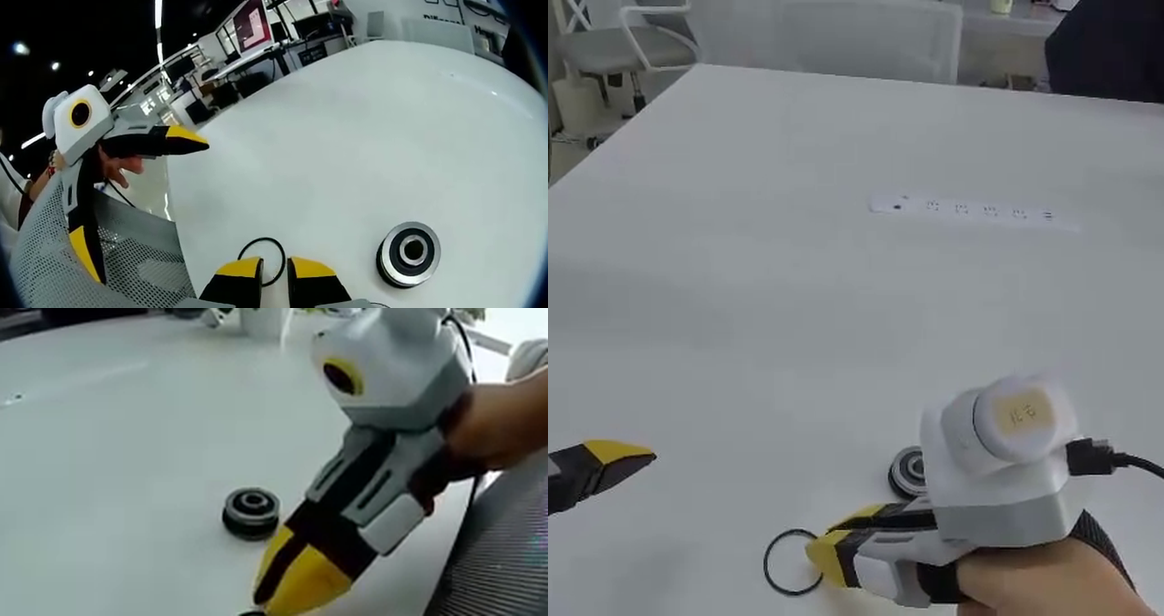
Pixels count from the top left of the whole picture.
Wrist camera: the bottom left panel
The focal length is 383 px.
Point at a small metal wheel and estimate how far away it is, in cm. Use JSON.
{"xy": [250, 511], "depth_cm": 27.4}
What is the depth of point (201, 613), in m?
0.213
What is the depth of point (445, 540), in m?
0.300
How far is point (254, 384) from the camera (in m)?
0.586
